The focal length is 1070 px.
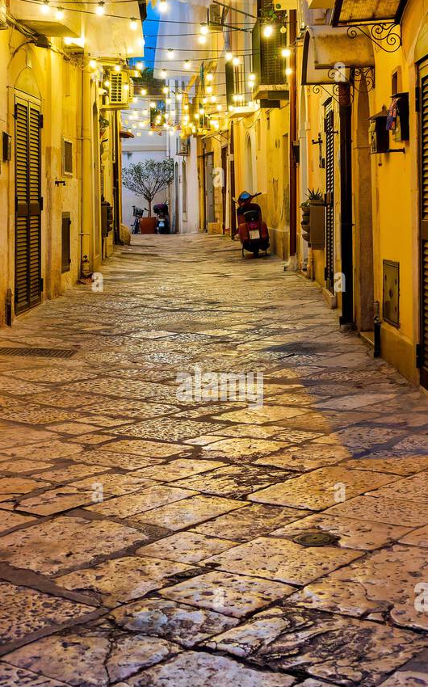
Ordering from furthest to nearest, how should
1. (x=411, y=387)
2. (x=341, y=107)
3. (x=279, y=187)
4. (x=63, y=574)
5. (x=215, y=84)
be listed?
(x=215, y=84), (x=279, y=187), (x=341, y=107), (x=411, y=387), (x=63, y=574)

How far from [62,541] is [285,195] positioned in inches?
729

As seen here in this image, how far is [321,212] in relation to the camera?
609 inches

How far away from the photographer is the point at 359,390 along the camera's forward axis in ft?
26.9

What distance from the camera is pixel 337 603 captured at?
3.71 meters

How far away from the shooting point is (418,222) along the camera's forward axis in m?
8.15

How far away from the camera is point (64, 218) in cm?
1688

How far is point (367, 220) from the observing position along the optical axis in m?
11.8

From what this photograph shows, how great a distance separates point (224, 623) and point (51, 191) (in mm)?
12632

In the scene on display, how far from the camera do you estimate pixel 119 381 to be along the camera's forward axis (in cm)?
886

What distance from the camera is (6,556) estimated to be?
431 cm

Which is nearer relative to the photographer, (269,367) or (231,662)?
(231,662)

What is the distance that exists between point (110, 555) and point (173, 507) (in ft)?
2.56

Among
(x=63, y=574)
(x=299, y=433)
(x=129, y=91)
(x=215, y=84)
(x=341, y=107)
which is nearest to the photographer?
(x=63, y=574)

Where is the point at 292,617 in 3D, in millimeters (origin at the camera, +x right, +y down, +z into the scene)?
(267, 927, 3577)

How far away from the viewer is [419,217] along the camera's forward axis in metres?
8.14

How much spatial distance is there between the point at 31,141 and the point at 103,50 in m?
3.36

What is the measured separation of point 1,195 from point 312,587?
8.99 m

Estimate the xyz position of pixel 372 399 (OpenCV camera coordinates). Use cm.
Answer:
(116, 41, 781)

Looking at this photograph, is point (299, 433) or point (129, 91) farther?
point (129, 91)

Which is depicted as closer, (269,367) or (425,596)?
(425,596)

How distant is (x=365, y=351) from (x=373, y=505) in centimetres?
542

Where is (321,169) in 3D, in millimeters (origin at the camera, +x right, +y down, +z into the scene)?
(1610, -2608, 16396)
